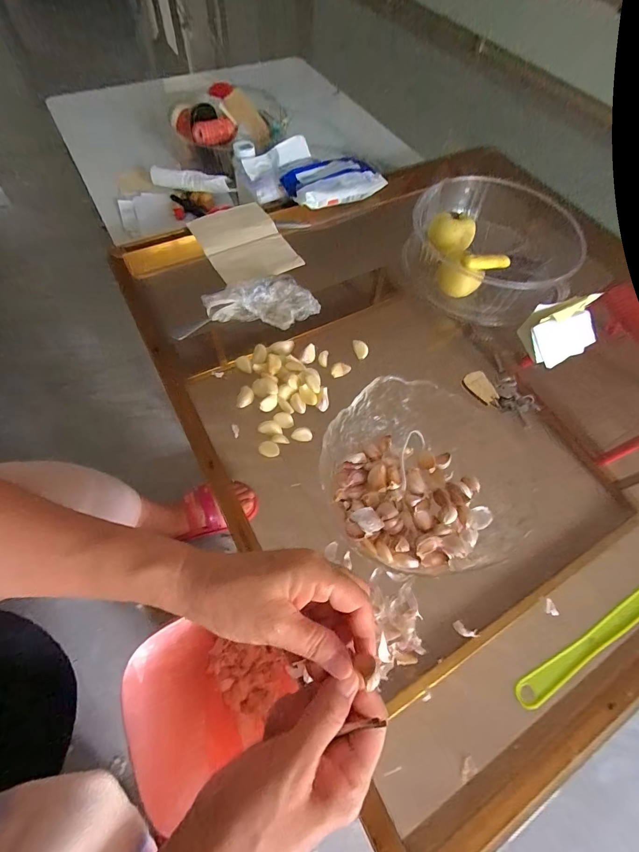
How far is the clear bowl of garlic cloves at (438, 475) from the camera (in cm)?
36.9
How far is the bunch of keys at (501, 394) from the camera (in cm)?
46.4
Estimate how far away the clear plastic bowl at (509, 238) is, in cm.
55.5
